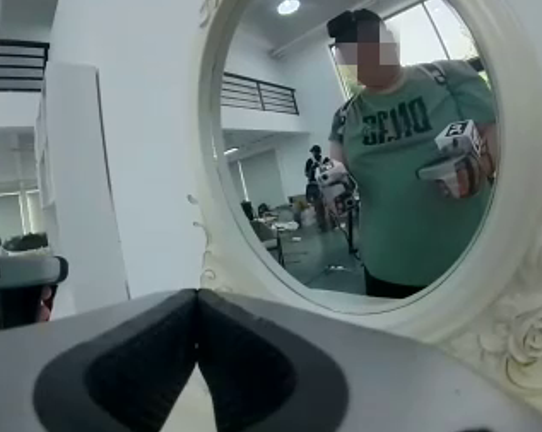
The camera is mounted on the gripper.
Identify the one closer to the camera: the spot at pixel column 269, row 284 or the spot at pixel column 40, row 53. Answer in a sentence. Between the spot at pixel column 40, row 53 and the spot at pixel column 269, row 284, the nearer to the camera turns out to be the spot at pixel column 269, row 284.
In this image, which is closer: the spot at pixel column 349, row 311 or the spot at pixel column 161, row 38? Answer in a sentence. Comparing the spot at pixel column 349, row 311 with the spot at pixel column 161, row 38, the nearer to the camera is the spot at pixel column 349, row 311.
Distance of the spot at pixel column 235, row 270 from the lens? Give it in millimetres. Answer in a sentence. The depth of the spot at pixel column 235, row 270 is 500 millimeters.
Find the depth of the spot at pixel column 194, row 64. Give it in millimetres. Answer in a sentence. The depth of the spot at pixel column 194, row 64 is 442 millimeters.
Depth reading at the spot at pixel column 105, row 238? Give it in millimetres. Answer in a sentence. The spot at pixel column 105, row 238 appears at a camera distance of 959 millimeters.
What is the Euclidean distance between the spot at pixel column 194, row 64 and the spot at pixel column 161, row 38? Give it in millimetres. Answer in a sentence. The actual distance between the spot at pixel column 194, row 64 and the spot at pixel column 161, row 38 is close to 223 millimeters.
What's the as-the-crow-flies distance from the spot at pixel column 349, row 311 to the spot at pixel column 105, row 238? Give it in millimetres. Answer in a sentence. The straight-line distance between the spot at pixel column 349, row 311 and the spot at pixel column 105, row 238 is 987 millimeters.
